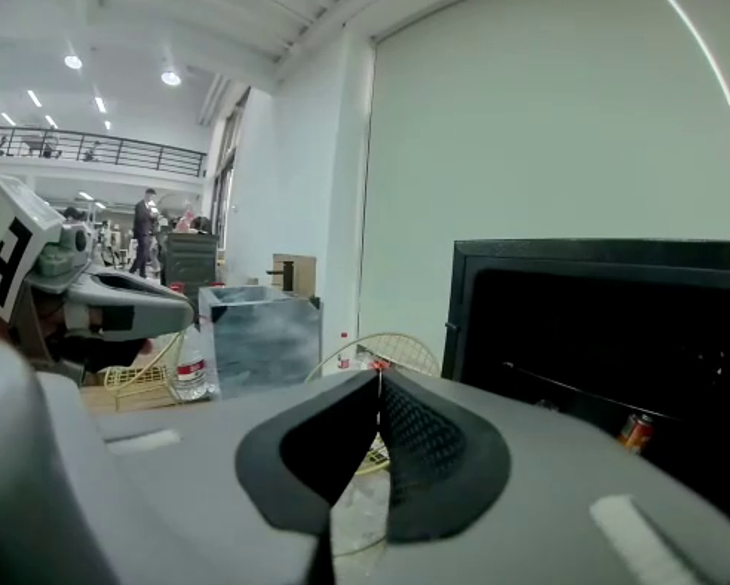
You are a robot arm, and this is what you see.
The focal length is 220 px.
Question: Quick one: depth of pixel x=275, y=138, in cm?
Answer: 152.4 cm.

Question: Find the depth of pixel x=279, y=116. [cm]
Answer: 147.9 cm.

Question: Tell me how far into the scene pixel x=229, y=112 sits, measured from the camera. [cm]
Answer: 402.9 cm.

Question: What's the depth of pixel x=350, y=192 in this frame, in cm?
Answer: 113.9 cm.

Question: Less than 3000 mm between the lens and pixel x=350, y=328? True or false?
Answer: True.

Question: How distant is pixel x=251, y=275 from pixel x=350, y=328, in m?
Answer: 1.183 m.

